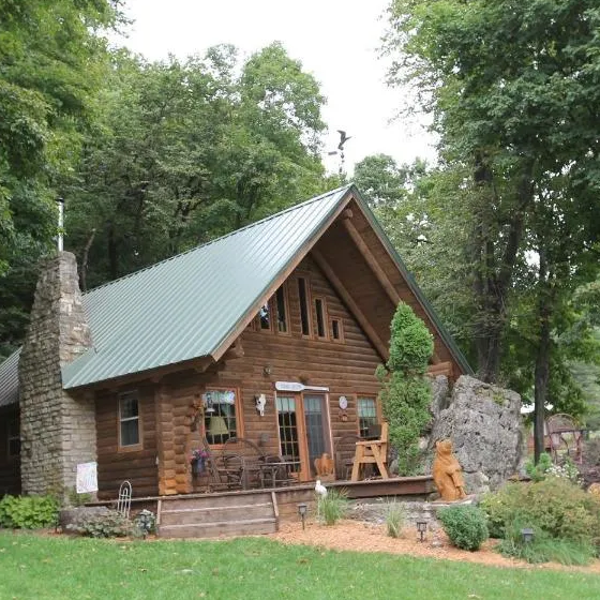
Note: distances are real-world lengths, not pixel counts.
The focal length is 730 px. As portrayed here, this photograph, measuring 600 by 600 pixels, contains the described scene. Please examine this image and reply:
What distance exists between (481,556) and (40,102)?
988 cm

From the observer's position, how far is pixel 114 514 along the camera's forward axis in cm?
1174

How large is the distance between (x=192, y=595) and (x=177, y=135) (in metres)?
25.5

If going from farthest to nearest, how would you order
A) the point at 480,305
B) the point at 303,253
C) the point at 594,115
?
1. the point at 480,305
2. the point at 594,115
3. the point at 303,253

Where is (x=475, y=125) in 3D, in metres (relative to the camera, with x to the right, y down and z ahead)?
(4.33, -4.30, 18.15)

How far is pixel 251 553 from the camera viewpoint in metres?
9.35

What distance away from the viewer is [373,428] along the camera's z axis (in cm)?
1828

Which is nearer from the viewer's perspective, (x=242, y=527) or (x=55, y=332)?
(x=242, y=527)

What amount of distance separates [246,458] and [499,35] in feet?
40.4

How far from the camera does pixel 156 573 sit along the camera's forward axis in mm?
8206

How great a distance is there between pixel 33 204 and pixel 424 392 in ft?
32.5

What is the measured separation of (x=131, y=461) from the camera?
13.9 meters

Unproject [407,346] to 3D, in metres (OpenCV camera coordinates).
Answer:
(2.05, 0.89, 13.95)

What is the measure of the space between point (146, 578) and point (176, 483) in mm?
5095

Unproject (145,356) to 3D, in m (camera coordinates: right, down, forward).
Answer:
(-2.81, 1.02, 13.33)

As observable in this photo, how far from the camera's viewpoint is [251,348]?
609 inches

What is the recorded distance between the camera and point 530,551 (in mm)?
9581

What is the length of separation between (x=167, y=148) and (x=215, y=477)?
60.6 feet

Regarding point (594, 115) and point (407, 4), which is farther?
point (407, 4)

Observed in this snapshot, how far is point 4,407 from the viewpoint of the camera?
56.9 feet

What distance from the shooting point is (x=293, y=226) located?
15526mm

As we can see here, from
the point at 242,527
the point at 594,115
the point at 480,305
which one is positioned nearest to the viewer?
the point at 242,527
